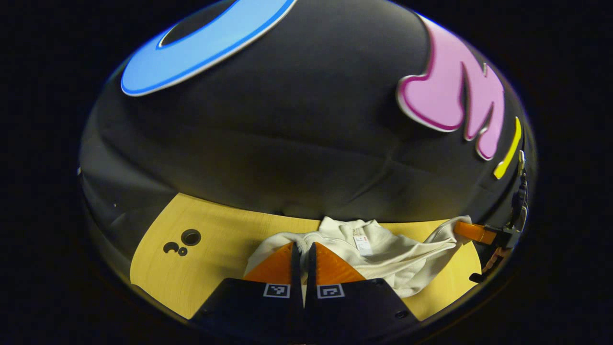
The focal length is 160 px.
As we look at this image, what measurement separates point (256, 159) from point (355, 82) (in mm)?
170

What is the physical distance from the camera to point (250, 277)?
0.239 ft

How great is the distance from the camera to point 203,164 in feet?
0.734

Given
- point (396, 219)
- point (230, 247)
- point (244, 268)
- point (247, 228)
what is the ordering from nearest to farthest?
1. point (244, 268)
2. point (230, 247)
3. point (247, 228)
4. point (396, 219)

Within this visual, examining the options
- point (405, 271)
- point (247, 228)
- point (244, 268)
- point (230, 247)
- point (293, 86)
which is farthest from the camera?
point (247, 228)

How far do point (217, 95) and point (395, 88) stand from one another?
0.636ft

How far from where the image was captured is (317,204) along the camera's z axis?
1.000ft

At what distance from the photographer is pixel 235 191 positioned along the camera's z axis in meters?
0.289

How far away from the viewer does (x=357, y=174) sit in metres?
0.224

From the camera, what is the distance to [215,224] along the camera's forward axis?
1.007 ft

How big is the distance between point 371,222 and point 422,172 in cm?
20.9

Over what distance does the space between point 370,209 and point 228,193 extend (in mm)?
315

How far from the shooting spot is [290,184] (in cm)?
25.4

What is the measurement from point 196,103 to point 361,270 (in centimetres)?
32.2

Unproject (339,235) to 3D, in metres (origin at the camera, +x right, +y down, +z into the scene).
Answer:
(0.078, 0.159, 0.335)

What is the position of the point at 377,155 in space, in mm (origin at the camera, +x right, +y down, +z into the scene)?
(98, -31, 193)

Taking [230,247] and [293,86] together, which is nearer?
[293,86]

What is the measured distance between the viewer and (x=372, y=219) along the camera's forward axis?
0.361 m

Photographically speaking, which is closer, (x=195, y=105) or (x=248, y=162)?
(x=195, y=105)

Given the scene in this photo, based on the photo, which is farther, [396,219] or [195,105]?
[396,219]

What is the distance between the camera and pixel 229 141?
185 mm

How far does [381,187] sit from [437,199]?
20.5cm

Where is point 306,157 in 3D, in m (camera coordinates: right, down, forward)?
(0.000, -0.028, 0.204)
